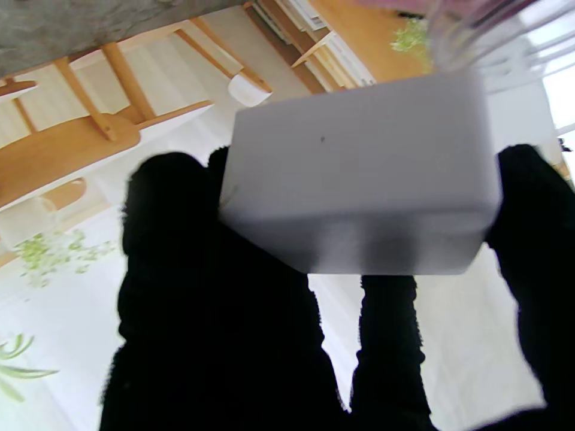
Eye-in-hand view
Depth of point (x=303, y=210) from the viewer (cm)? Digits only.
6.7
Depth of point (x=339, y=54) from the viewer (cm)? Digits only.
49.5
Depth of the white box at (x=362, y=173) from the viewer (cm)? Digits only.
6.4
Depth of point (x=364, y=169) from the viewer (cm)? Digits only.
6.4
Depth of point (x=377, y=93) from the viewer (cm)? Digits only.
7.0
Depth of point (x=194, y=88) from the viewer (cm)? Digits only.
41.4
